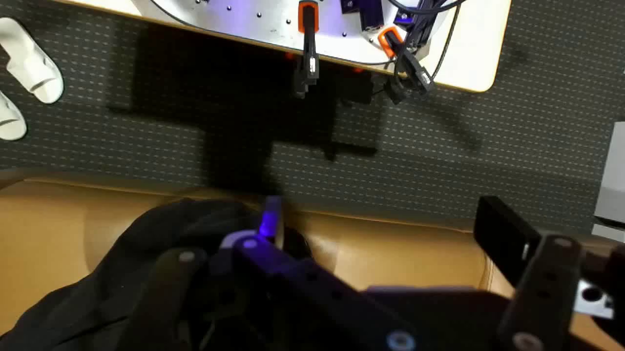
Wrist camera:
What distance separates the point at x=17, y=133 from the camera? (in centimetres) 108.4 centimetres
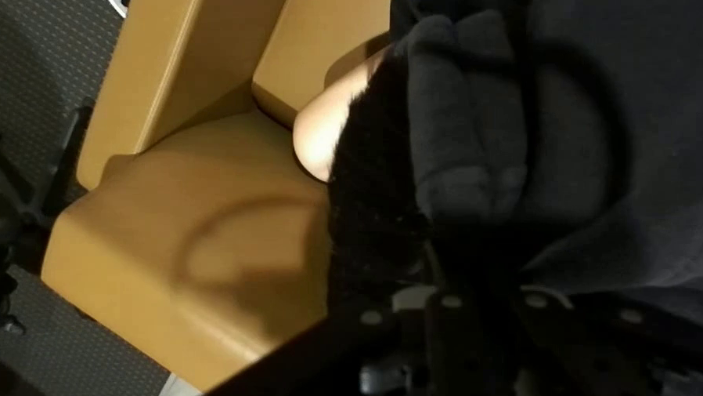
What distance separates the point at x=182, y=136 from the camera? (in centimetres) 96.5 centimetres
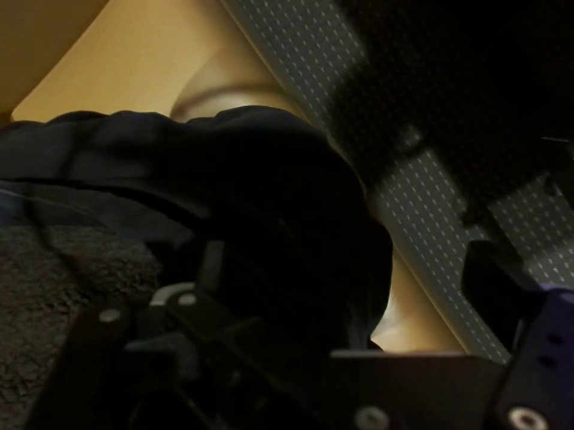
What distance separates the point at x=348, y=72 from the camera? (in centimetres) 112.9 centimetres
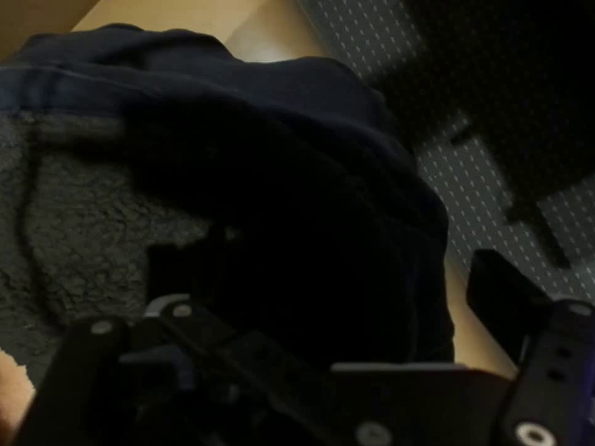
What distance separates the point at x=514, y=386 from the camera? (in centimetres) 8.2 centimetres
